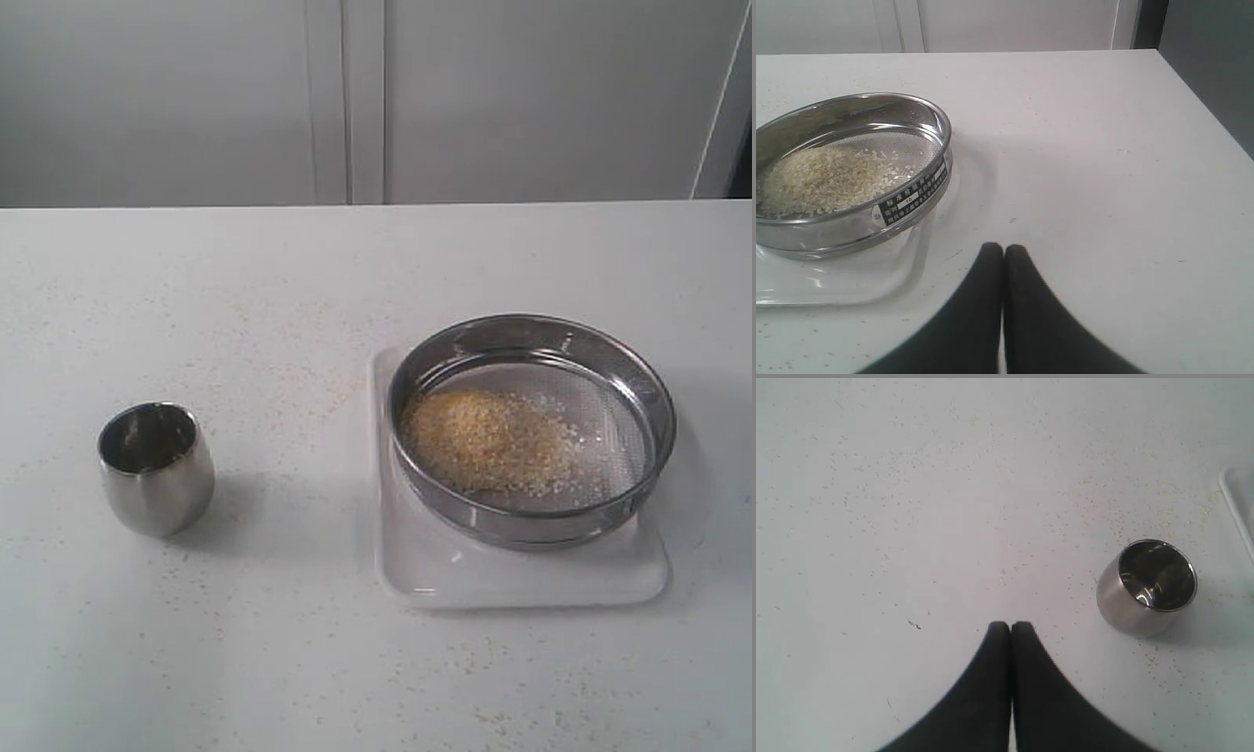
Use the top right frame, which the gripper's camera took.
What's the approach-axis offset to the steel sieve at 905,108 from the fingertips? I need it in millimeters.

Close to 335mm.

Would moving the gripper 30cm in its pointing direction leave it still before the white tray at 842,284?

No

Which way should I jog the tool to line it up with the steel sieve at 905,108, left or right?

Left!

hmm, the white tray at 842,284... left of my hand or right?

Left, judging by the image.

